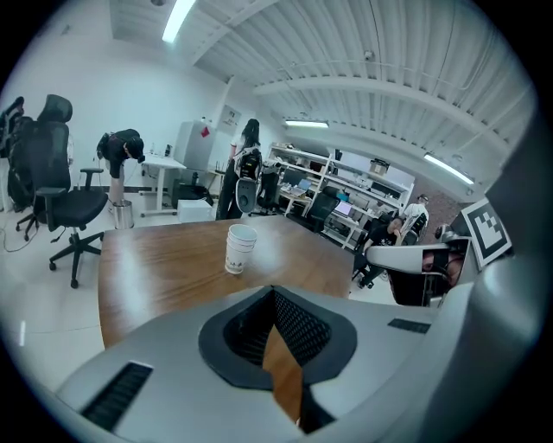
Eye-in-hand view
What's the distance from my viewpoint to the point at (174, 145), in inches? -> 76 in
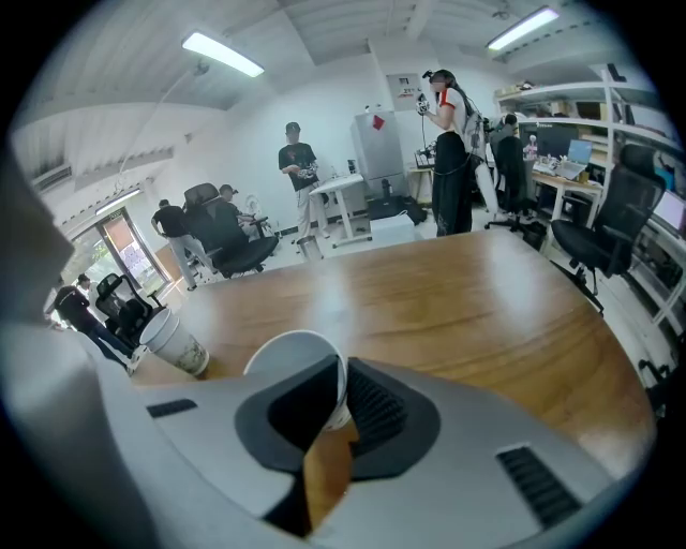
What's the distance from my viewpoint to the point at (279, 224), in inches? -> 115 in
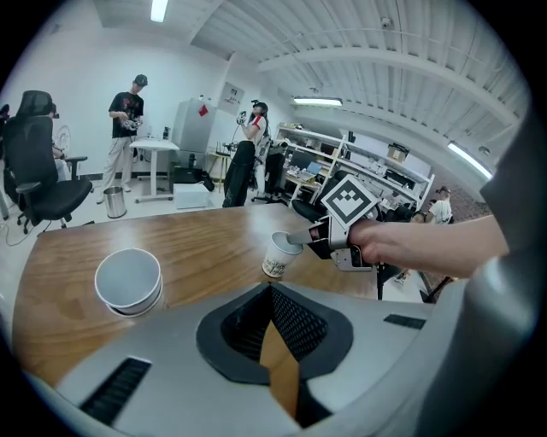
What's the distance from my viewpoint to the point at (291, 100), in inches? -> 120 in
